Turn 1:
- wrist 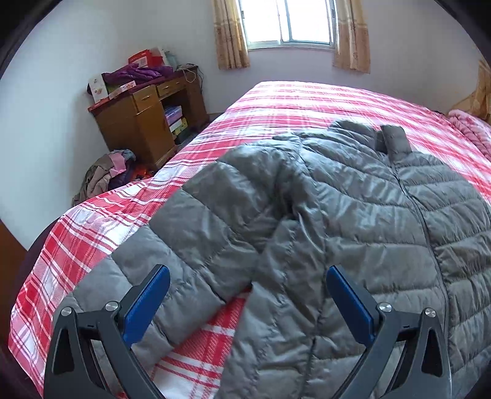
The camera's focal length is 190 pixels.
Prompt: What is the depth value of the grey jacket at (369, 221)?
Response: 0.177 meters

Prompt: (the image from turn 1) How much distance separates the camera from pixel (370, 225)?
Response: 0.173 meters

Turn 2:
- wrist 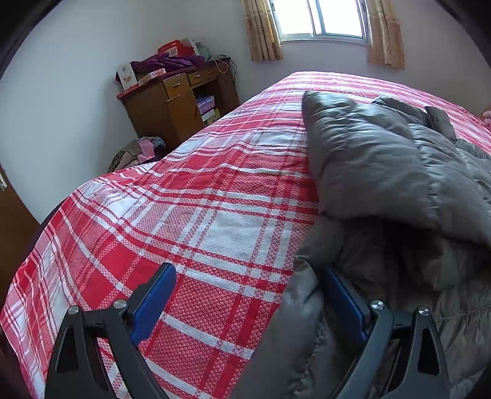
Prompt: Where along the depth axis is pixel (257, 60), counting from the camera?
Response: 1.507 meters

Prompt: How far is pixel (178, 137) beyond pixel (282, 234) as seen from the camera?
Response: 1.173 meters

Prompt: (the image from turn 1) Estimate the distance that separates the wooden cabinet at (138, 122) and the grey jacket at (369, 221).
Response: 1.488 meters

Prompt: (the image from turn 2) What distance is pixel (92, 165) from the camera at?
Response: 1.094 meters

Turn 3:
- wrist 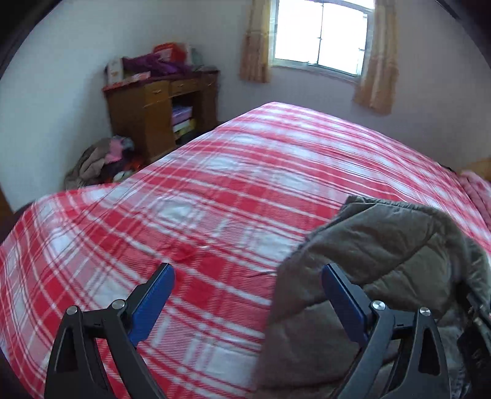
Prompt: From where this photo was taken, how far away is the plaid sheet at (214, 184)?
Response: 0.340 meters

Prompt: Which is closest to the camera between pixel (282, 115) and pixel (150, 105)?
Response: pixel (282, 115)

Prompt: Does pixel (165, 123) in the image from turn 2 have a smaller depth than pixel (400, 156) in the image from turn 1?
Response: no

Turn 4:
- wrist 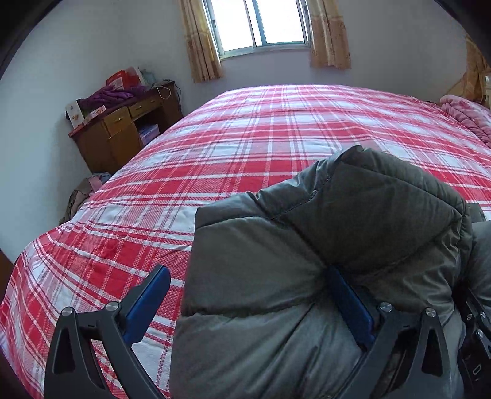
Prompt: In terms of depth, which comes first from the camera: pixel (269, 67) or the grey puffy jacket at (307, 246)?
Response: the grey puffy jacket at (307, 246)

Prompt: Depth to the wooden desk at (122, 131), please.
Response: 1.156 meters

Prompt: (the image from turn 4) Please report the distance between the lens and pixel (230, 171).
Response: 0.274 meters

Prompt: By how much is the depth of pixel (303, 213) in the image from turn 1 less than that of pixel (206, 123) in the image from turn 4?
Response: 0.312 meters

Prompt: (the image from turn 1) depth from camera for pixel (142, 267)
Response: 0.180 meters

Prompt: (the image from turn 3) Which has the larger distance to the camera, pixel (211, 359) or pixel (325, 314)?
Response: pixel (211, 359)

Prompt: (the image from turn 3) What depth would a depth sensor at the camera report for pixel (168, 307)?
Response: 0.177 meters

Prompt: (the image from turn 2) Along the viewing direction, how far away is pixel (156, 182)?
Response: 0.237 meters

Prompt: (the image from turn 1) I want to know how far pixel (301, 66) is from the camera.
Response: 1.466 meters

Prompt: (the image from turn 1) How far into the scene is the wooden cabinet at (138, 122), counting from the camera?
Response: 1.116 meters

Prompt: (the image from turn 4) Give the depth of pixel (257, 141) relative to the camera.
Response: 0.336 meters

